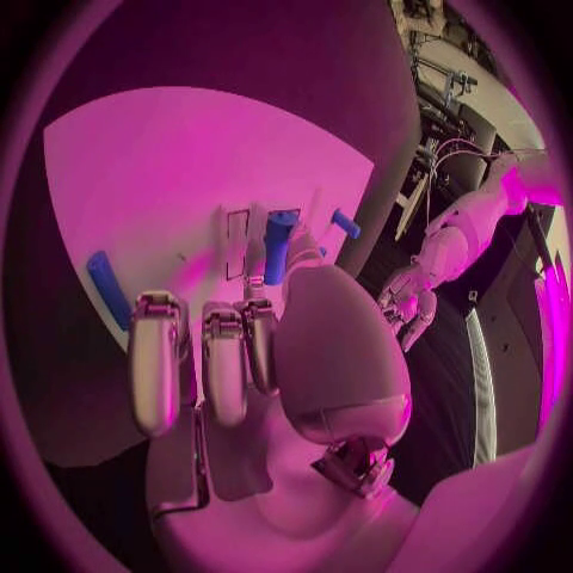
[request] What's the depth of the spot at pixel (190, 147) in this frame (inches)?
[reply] The spot at pixel (190, 147) sits about 3.1 in away.
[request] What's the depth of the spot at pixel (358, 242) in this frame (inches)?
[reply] The spot at pixel (358, 242) sits about 16.9 in away.
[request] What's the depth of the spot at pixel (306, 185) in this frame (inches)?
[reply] The spot at pixel (306, 185) sits about 6.4 in away.
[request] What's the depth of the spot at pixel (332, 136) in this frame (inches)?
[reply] The spot at pixel (332, 136) sits about 5.8 in away.
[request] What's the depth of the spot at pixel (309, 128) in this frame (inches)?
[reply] The spot at pixel (309, 128) sits about 4.9 in away.
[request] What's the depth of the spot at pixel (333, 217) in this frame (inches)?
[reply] The spot at pixel (333, 217) sits about 8.8 in away.
